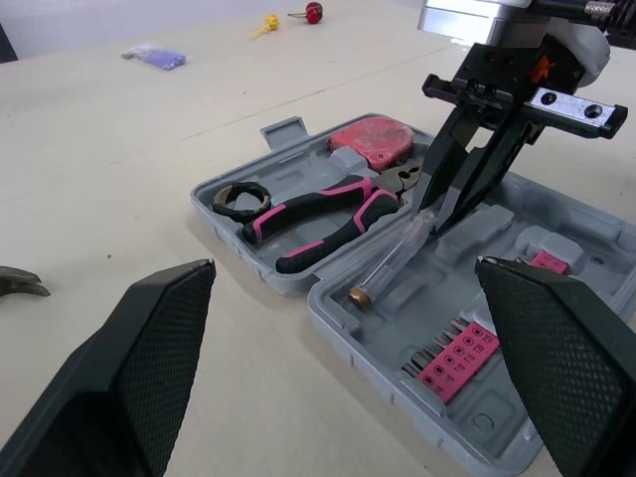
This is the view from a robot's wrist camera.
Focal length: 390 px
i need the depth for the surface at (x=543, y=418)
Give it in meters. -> 0.075 meters
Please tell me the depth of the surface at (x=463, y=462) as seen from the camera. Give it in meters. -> 0.148 meters
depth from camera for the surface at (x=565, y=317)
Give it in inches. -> 2.7 inches
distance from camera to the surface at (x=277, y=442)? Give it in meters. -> 0.162 meters
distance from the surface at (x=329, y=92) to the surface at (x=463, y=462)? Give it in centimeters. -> 38.6 centimeters
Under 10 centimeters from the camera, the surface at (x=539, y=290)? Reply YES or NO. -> YES
